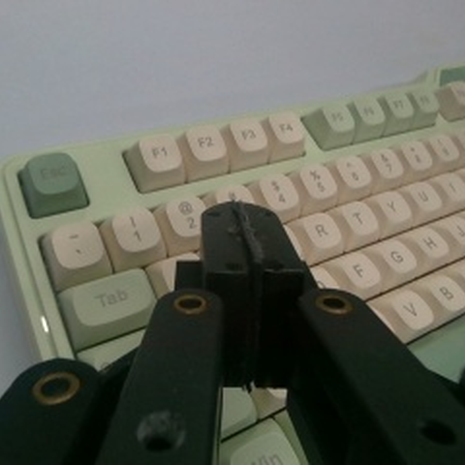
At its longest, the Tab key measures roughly 2.6cm.
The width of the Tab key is 1.7cm.
